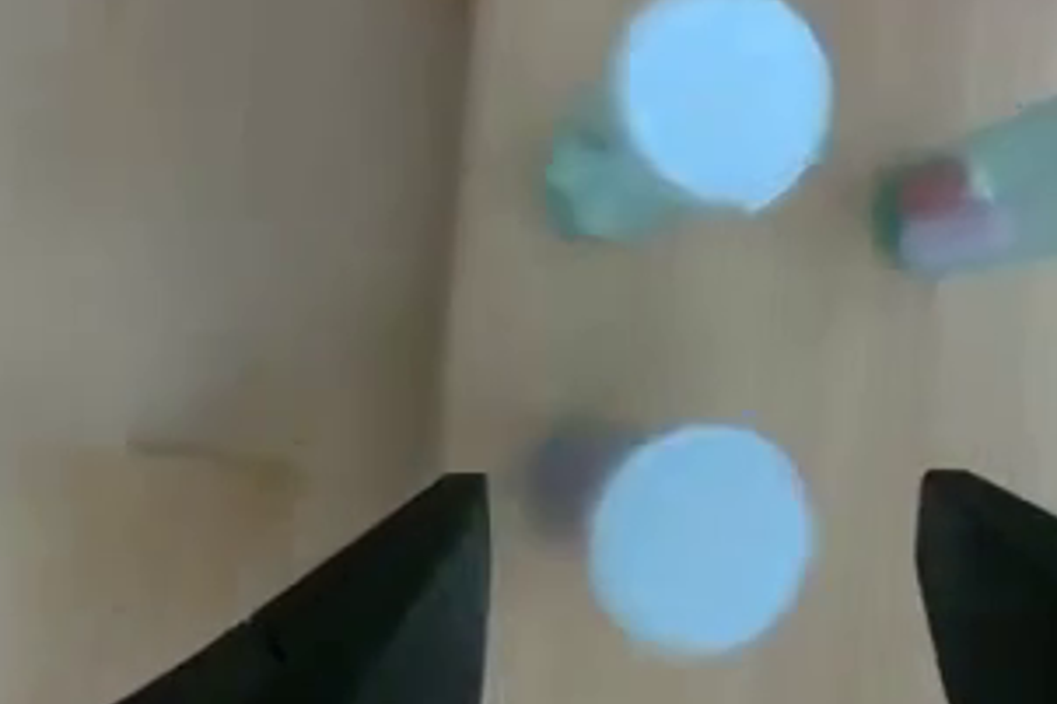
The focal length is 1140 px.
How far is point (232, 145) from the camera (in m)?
0.219
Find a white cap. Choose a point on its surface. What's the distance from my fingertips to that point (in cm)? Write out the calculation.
Where the fingertips would meet: pixel (733, 532), depth ≈ 10.9 cm
White cap: pixel (701, 534), depth ≈ 13.1 cm
Ahead = object depth - fingertip depth = 13.1 - 10.9 = 2.2 cm
Right of the fingertips ≈ -0.1 cm
Down from the fingertips ≈ 0.4 cm
Straight-line distance = √(ahead² + right² + down²) = √(2.2² + (-0.1)² + 0.4²) = 2.2 cm
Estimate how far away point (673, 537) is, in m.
0.130
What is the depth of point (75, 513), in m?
0.209
